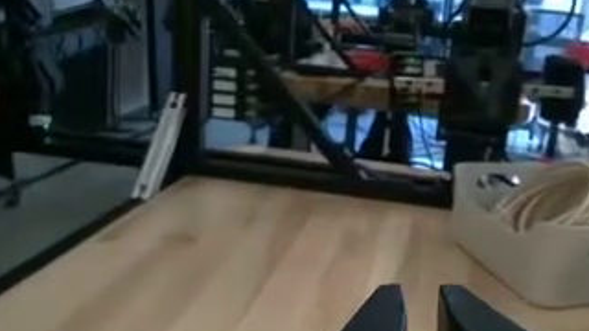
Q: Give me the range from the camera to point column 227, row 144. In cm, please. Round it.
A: 90 cm.
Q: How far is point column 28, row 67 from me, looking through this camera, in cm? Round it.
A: 84 cm.
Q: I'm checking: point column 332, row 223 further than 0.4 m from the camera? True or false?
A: True.
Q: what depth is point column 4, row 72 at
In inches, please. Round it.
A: 32 in.
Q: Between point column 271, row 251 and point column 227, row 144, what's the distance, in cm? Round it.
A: 34 cm.
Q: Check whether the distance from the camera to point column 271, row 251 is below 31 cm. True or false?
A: False.
